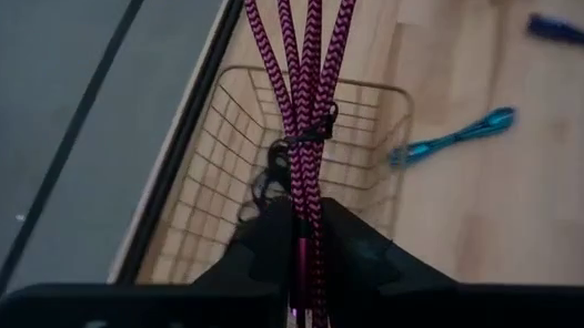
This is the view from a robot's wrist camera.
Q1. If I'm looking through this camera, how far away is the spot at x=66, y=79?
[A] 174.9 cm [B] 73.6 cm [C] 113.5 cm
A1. A

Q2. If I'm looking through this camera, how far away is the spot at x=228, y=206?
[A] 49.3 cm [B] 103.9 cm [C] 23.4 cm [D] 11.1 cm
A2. A

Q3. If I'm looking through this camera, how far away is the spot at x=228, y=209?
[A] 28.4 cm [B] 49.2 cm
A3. B

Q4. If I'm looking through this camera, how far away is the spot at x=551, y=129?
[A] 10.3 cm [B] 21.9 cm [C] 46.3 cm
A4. C

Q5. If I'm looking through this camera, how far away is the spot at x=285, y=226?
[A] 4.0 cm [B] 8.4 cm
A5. B

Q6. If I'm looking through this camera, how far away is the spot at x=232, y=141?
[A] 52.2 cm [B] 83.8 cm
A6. A

